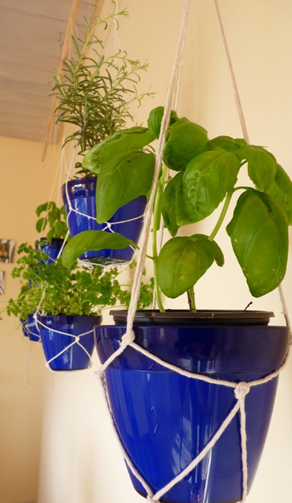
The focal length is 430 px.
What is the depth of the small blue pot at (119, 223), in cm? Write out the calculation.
Edges: (94, 176), (94, 263)
True size ≈ 17.6 cm
Size in pixels = 263 - 176 = 87 px
Depth = focal length × true size / size in pixels = 430 × 17.6 / 87 = 87.0 cm
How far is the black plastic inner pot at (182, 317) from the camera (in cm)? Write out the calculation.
Edges: (112, 316), (274, 316)
True size ≈ 14.4 cm
Size in pixels = 274 - 112 = 162 px
Depth = focal length × true size / size in pixels = 430 × 14.4 / 162 = 38.2 cm
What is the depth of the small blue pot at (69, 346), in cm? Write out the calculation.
Edges: (37, 323), (100, 323)
True size ≈ 15.4 cm
Size in pixels = 100 - 37 = 63 px
Depth = focal length × true size / size in pixels = 430 × 15.4 / 63 = 105.1 cm
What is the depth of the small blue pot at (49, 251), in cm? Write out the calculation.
Edges: (35, 243), (62, 243)
True size ≈ 8.9 cm
Size in pixels = 62 - 35 = 27 px
Depth = focal length × true size / size in pixels = 430 × 8.9 / 27 = 141.7 cm
